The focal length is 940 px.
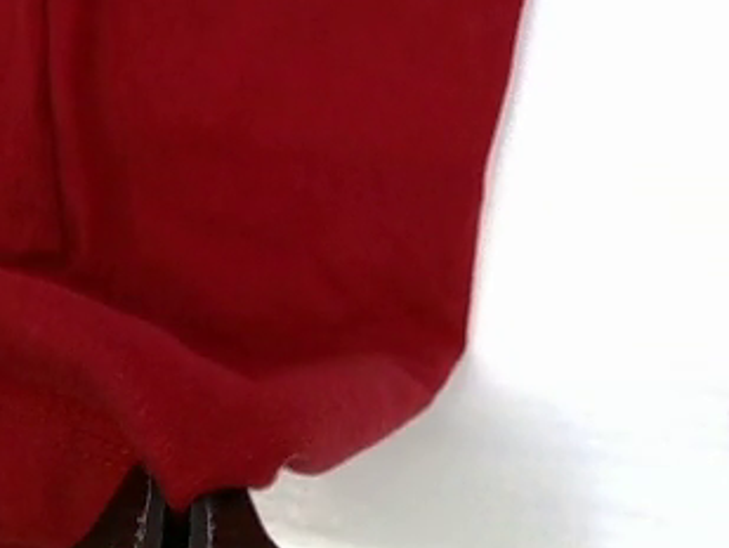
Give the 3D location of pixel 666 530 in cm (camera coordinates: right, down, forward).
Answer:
(7.9, 6.8, 25.4)

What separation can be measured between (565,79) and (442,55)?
32 mm

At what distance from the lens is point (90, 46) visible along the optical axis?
262 millimetres

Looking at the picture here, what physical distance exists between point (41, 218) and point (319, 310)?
8.5cm

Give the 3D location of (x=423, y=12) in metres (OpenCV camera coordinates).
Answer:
(0.014, -0.068, 0.257)

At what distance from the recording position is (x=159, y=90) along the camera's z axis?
10.25 inches

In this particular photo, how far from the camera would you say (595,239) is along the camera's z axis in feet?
0.84

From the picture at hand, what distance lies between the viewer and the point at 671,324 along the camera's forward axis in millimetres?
255

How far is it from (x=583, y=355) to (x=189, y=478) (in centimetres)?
15.6

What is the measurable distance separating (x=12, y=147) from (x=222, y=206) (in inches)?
2.54

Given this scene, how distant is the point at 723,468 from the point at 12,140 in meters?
0.21

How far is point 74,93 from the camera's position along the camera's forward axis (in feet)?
0.85

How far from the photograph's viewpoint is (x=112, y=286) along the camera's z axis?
26.3 centimetres

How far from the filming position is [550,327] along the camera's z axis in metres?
0.26

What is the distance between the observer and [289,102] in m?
0.26

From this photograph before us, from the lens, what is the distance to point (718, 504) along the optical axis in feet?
0.83

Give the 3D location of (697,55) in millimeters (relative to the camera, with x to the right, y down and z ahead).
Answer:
(82, -54, 255)

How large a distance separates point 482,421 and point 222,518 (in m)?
0.16
